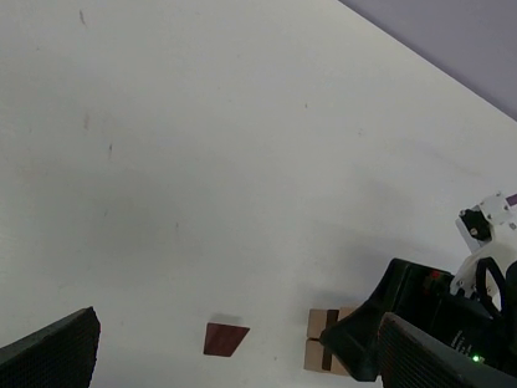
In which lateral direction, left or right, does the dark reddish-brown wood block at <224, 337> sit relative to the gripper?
left

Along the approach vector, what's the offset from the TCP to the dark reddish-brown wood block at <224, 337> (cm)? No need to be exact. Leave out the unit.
15

